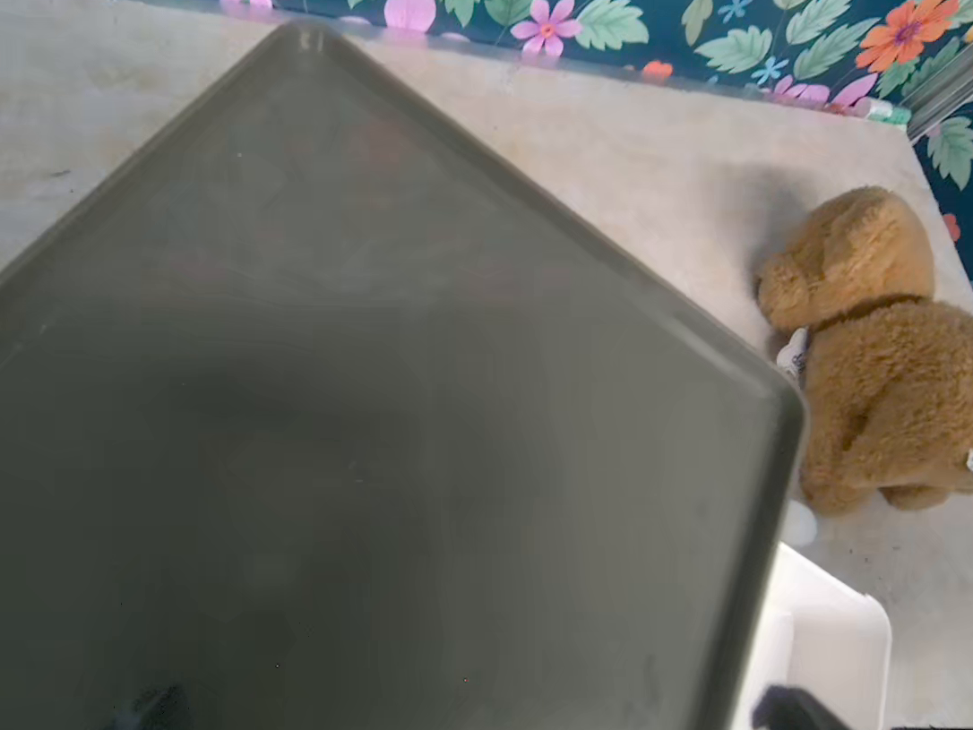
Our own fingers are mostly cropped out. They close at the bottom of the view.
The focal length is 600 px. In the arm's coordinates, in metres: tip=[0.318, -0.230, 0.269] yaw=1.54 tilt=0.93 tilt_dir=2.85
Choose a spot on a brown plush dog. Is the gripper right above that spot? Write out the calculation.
Brown plush dog: at (922, 388)
Where the gripper would land: (416, 702)
Offset right in the image ≈ 0.347 m
Offset up in the image ≈ 0.160 m
Image right, in the arm's axes = (cos(yaw), sin(yaw)) = (cos(1.54), sin(1.54)) = (0.031, 1.000)
Image up, in the arm's axes = (-sin(yaw), cos(yaw)) = (-1.000, 0.031)
Move = offset right * image right + offset up * image up = 0.347 * (0.031, 1.000) + 0.160 * (-1.000, 0.031) = (-0.149, 0.352) m
New position = tip + move = (0.318, -0.230) + (-0.149, 0.352) = (0.169, 0.122) m
Length of the move = sqrt((-0.149)^2 + 0.352^2) = 0.382 m
Lined up (within 0.02 m)? 0.382 >= 0.02, so no
